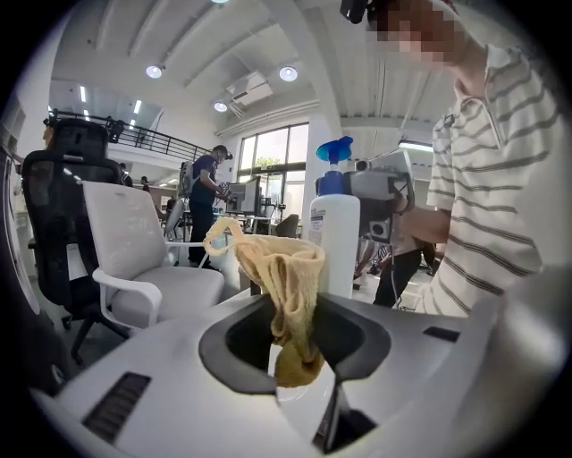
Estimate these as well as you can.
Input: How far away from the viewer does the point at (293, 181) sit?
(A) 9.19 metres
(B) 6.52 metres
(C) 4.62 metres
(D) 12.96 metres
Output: C
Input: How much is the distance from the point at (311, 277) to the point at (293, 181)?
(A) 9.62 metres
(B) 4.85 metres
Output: B
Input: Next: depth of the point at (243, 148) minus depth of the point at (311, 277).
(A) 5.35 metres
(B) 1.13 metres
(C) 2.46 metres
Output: A
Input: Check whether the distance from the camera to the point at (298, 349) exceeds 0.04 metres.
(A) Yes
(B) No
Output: A
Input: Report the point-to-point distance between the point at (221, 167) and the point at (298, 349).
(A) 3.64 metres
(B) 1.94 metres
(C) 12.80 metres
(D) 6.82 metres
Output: D
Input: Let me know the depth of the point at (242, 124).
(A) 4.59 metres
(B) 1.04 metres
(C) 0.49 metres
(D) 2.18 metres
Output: A
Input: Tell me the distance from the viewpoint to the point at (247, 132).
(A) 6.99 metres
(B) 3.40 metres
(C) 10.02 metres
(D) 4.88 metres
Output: D
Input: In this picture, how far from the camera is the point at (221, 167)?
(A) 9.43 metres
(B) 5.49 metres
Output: B
